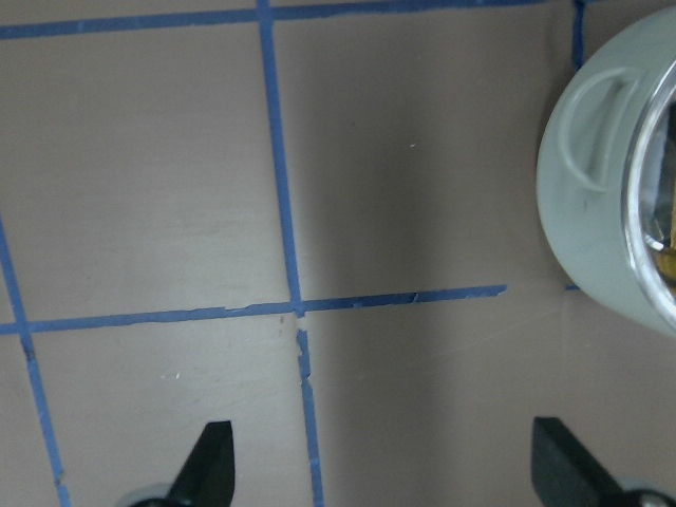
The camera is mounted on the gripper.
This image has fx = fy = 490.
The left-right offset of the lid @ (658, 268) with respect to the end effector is 18.1 cm to the right.
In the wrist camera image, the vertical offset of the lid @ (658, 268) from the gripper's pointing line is 3.3 cm up.
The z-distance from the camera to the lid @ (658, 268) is 29.9 cm.
